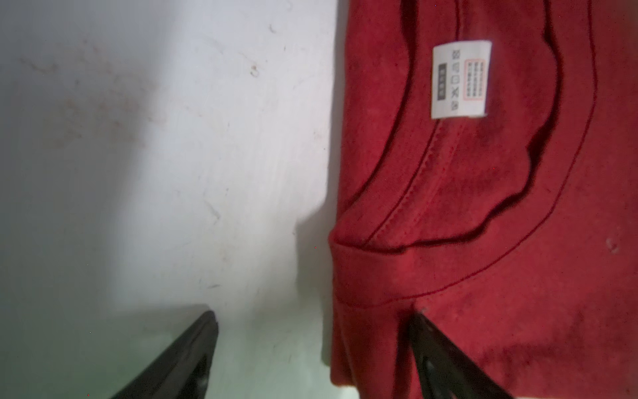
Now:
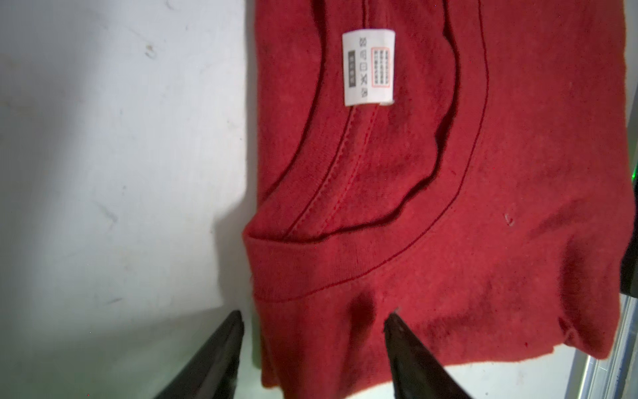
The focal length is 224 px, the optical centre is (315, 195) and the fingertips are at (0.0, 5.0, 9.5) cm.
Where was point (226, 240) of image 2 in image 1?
[306, 242]
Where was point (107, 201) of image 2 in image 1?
[213, 201]
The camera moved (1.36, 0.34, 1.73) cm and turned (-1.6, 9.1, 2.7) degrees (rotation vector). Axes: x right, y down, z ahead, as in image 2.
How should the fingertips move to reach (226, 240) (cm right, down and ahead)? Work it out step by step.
Match in image 1: (306, 242)
Lens distortion: small
Corrected for the turn = (306, 242) rotated by (1.6, -9.1, -2.7) degrees = (272, 238)
Shift in x = 272 − 226 = 46 px
Pixels from centre = 272 − 315 = -43 px
Depth = (focal length × move right − pixels from centre × move ahead) / shift = (224 × 1.36 − (-43) × 1.73) / 46 = (304.64 − (-74.39)) / 46 = 379.03 / 46 = 8.2 cm
Right of the camera ≈ -3.3 cm
Down from the camera ≈ 1.5 cm
Offset = (right, down, depth) − fingertips = (-3.3, 1.5, 8.2) − (0.0, 5.0, 9.5) = (-3.3, -3.5, -1.3) cm
Would the fingertips close on that exact spot? no
